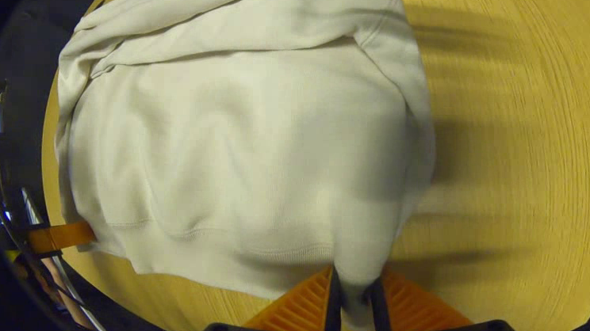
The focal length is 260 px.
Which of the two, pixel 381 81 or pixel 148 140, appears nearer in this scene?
pixel 381 81

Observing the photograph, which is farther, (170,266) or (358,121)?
(170,266)

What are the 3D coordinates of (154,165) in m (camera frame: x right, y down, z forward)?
(-0.101, 0.001, 0.161)

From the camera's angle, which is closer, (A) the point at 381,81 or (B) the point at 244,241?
(A) the point at 381,81

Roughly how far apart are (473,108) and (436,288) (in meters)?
0.13

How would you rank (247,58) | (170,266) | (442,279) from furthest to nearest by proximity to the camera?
(170,266), (247,58), (442,279)

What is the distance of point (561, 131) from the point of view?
9.3cm

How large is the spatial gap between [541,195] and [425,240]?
0.08 meters

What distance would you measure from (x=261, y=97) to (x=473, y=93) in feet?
0.41

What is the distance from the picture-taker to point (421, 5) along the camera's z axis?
0.417ft

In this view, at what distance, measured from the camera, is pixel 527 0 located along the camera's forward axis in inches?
3.71

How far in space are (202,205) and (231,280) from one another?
60mm

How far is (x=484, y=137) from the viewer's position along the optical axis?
0.375 feet

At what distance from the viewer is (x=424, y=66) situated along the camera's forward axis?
12.7cm

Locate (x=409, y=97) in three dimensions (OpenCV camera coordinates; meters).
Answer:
(0.060, -0.041, 0.120)

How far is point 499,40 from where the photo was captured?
0.11 metres

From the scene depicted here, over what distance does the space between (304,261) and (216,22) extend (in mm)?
190

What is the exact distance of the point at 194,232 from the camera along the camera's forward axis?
0.520ft

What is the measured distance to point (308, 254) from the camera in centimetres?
13.6

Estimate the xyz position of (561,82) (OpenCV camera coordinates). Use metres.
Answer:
(0.178, -0.065, 0.091)

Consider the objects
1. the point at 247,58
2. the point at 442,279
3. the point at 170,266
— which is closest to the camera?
the point at 442,279

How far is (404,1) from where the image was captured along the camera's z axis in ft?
0.43

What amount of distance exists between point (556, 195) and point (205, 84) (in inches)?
9.70
